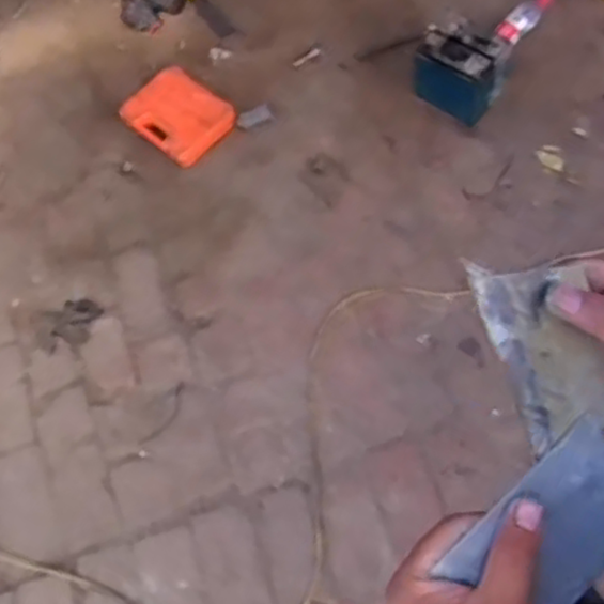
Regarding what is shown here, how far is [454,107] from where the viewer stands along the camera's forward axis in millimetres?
1844

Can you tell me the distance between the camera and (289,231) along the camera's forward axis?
5.916 feet

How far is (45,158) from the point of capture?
1.90 meters

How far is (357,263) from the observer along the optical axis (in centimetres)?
171.3

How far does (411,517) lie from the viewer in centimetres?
151.5

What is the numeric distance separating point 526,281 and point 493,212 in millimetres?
1375

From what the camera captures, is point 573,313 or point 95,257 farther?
point 95,257

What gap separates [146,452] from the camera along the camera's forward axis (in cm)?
161.3

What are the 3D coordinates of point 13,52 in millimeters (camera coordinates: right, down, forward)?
(-746, -645, 2027)

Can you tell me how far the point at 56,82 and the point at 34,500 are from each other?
1022 millimetres

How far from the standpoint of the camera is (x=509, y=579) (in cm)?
41.8

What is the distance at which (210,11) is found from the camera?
2048 mm

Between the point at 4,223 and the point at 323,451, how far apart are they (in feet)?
3.06

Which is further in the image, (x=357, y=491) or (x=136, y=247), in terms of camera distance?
(x=136, y=247)

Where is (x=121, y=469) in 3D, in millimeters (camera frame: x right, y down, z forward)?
(-366, 340, 1607)

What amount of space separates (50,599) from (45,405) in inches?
15.39

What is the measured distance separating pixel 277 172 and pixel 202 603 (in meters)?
0.93

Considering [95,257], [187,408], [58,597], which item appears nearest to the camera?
[58,597]

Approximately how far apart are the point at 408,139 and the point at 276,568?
3.286ft

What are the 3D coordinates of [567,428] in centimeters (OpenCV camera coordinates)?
(15.4, 7.3, 45.0)

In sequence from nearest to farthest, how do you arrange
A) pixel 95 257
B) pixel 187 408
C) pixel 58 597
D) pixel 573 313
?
pixel 573 313
pixel 58 597
pixel 187 408
pixel 95 257

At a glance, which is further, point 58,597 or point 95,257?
point 95,257

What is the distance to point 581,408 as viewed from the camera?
45.2 cm
